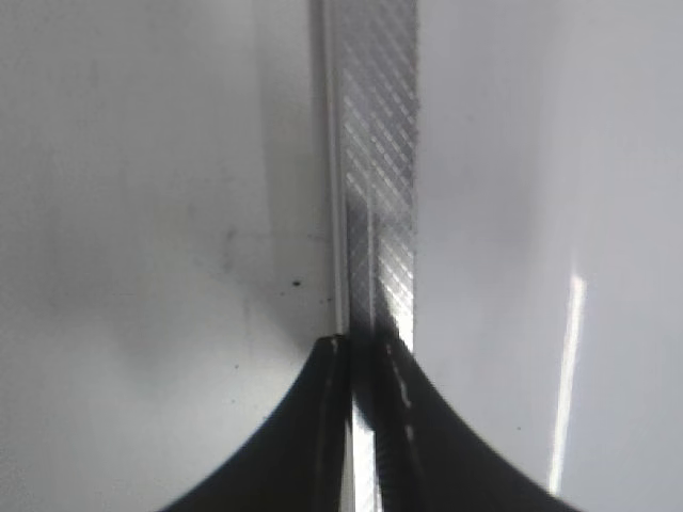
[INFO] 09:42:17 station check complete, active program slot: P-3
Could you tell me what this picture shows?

It's a blurry close-up of a pale grey surface with a vertical strip of fine diagonal hatching running down it, and dark gripper-like fingers at the bottom.

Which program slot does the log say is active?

Slot P-3

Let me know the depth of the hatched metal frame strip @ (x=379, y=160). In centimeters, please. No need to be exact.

Approximately 11 cm

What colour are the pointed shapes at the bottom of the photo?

They are black.

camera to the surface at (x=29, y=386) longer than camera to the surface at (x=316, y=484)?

Yes

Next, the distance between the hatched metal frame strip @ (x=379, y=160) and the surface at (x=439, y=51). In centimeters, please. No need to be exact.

Approximately 3 cm

